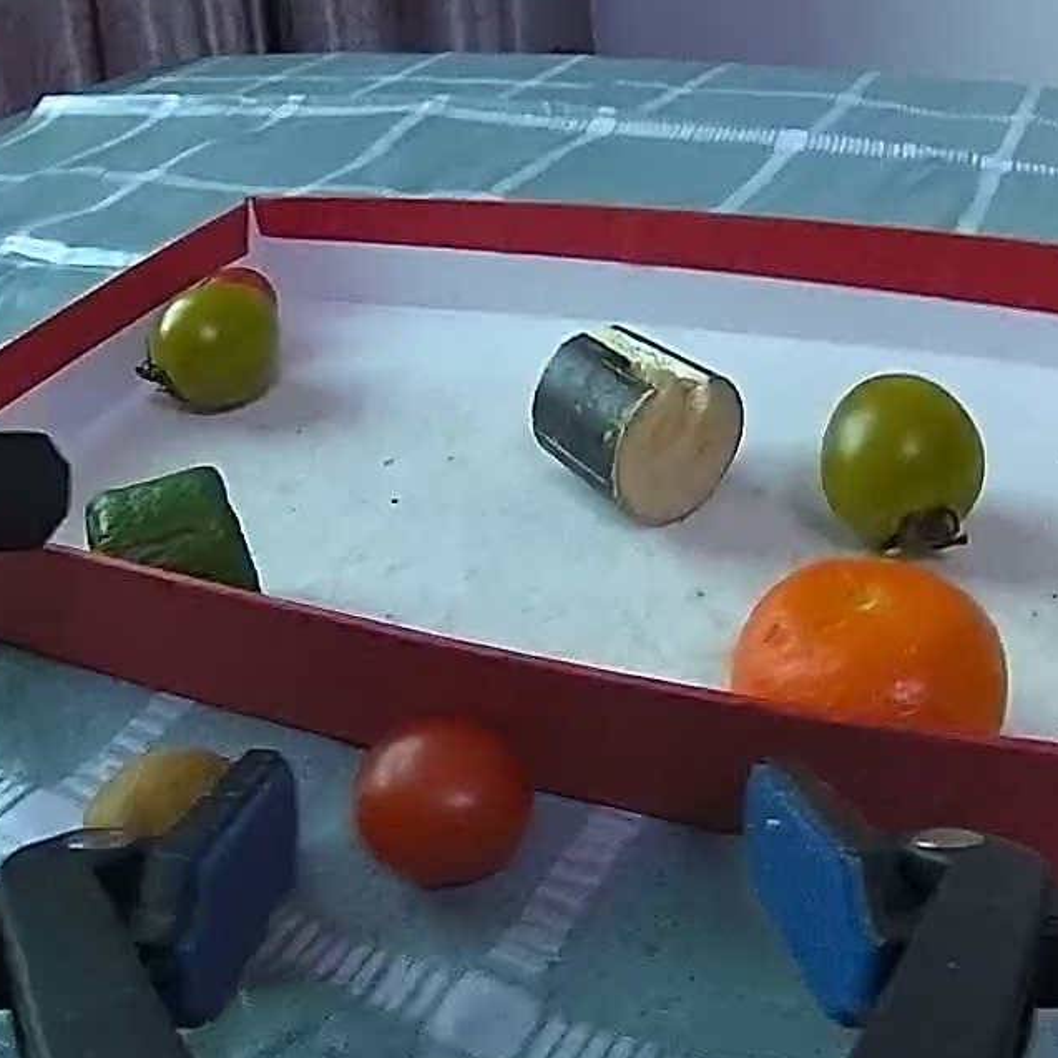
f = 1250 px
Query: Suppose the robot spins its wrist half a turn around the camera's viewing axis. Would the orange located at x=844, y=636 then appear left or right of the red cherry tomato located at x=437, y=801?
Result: left
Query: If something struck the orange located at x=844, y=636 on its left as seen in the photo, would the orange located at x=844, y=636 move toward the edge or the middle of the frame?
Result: the edge
